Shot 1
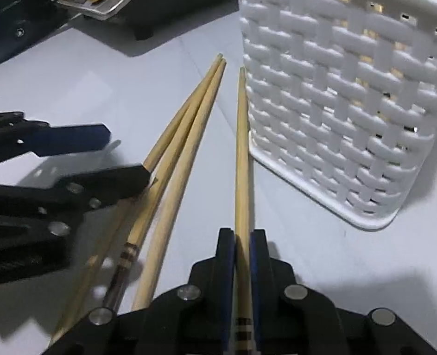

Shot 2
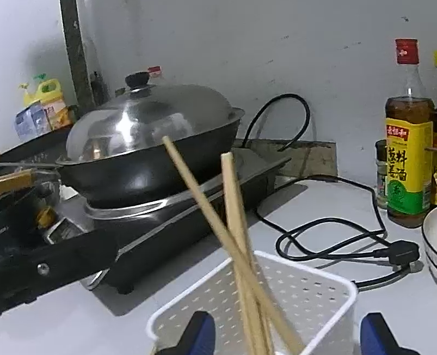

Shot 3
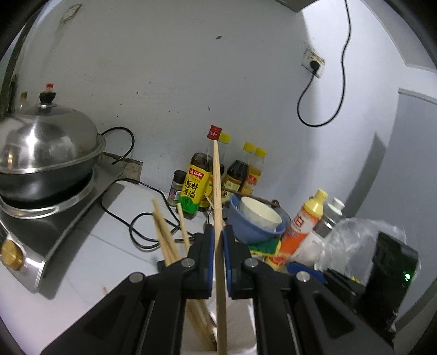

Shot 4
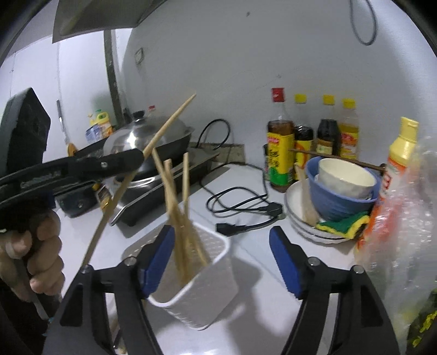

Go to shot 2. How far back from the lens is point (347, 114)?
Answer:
56 centimetres
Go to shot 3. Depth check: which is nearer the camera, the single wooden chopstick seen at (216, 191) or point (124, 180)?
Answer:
the single wooden chopstick seen at (216, 191)
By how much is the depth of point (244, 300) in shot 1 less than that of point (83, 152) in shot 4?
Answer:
64 centimetres
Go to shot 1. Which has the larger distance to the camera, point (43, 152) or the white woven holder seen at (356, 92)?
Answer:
point (43, 152)
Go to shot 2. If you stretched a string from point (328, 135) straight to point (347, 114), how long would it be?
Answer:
6 centimetres
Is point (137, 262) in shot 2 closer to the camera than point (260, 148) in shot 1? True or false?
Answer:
false
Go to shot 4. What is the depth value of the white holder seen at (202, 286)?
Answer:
14 centimetres
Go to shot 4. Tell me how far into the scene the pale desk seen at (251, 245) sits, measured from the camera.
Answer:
29 centimetres
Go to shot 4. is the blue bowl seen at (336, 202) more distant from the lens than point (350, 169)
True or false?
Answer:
false
